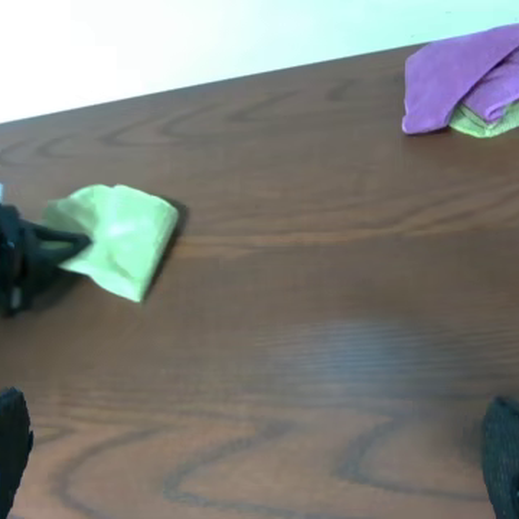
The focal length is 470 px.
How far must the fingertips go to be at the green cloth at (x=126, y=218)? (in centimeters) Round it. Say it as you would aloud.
Forty-four centimetres

